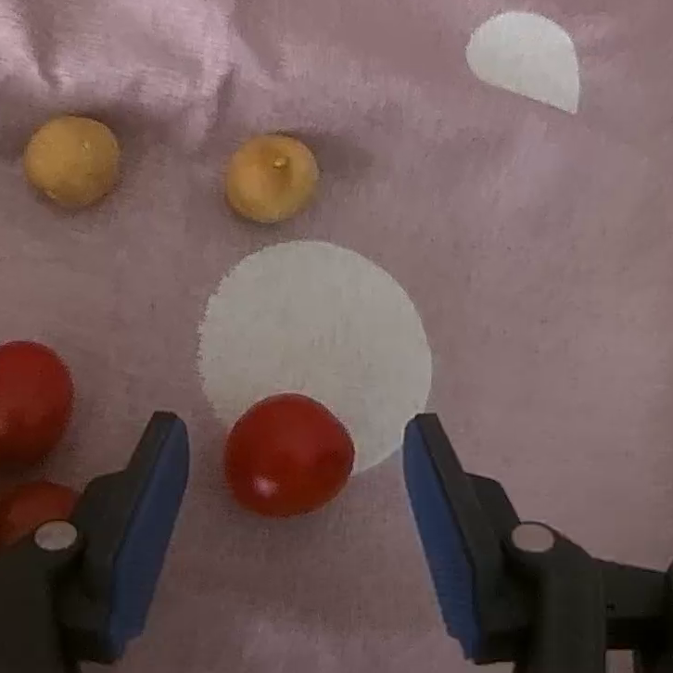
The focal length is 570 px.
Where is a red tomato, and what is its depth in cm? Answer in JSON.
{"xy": [290, 454], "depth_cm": 12.0}
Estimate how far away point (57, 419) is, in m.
0.117
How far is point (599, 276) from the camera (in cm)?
19.6
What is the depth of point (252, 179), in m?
0.156
